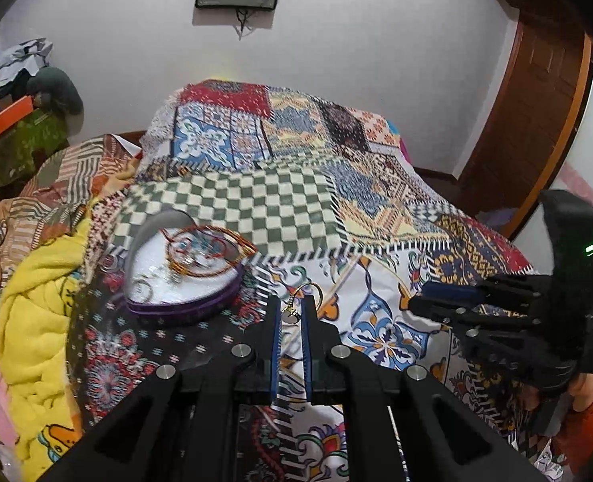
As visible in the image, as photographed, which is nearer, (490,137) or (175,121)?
(175,121)

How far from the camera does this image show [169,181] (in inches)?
9.69

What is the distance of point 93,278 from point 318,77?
4.700 ft

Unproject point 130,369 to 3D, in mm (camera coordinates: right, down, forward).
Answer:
(-125, 98, 136)

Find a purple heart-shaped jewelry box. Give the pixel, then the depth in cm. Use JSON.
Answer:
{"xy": [184, 300], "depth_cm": 15.6}

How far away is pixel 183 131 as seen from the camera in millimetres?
402

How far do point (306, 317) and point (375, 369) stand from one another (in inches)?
1.58

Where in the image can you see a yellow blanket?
(36, 288)

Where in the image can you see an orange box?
[10,116]

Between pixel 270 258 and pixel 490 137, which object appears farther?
pixel 490 137

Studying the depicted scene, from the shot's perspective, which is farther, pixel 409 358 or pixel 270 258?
pixel 270 258

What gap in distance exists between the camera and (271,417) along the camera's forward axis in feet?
0.426

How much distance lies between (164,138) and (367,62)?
132.2 cm

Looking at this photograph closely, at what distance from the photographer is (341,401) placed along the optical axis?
0.215 ft

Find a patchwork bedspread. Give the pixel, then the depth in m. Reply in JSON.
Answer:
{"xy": [371, 192], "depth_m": 0.350}

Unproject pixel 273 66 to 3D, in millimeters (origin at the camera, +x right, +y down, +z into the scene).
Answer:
(-119, -942, 1084)

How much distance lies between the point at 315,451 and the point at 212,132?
53.1cm

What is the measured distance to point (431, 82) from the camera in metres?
1.268

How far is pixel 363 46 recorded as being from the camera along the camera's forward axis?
105.0cm

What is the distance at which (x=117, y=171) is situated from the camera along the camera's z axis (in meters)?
0.610

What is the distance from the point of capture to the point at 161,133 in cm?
41.1

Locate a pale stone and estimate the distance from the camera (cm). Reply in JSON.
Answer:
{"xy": [292, 316], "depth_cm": 19.7}
